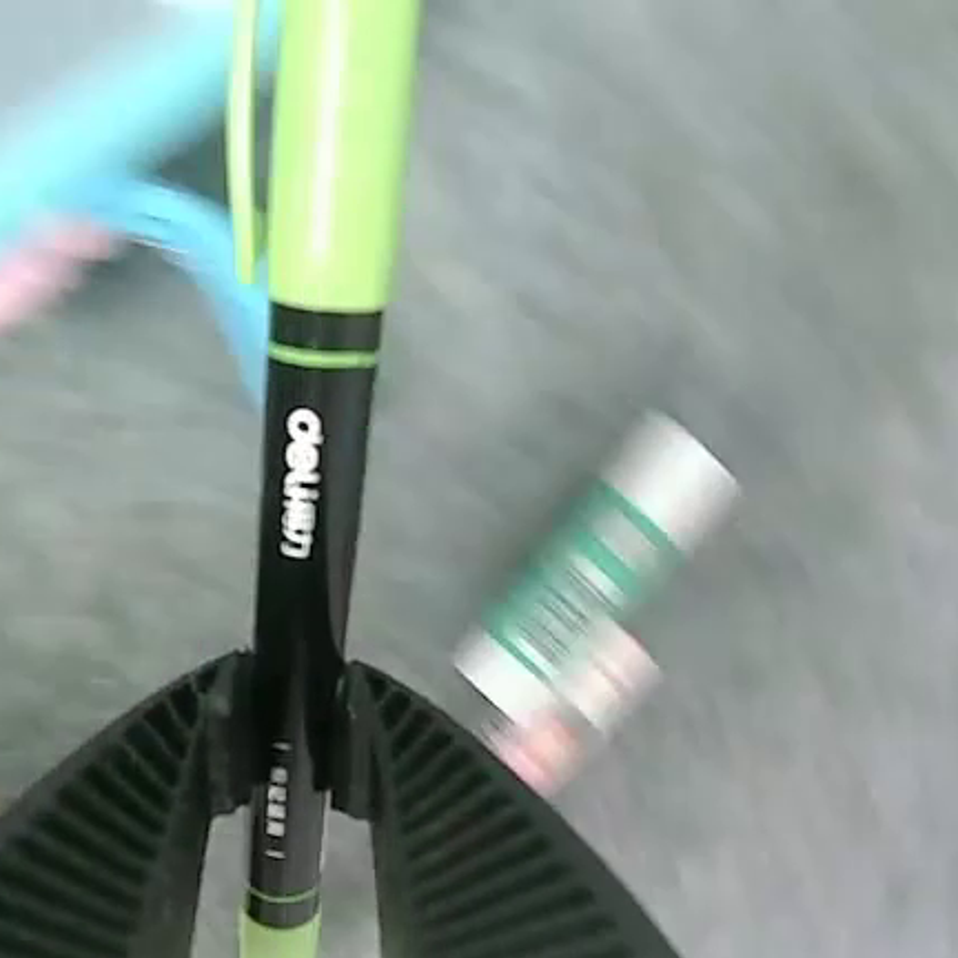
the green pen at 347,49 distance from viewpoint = 0.10 m
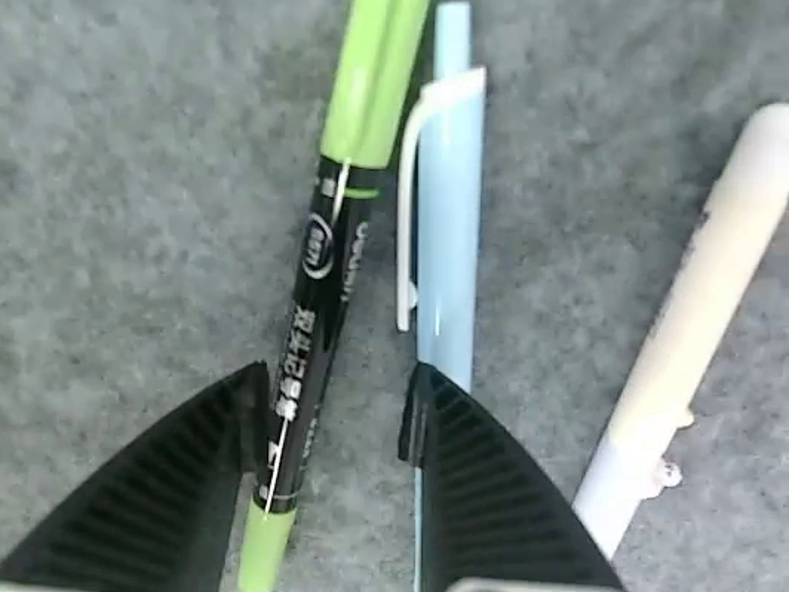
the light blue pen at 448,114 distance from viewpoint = 0.12 m
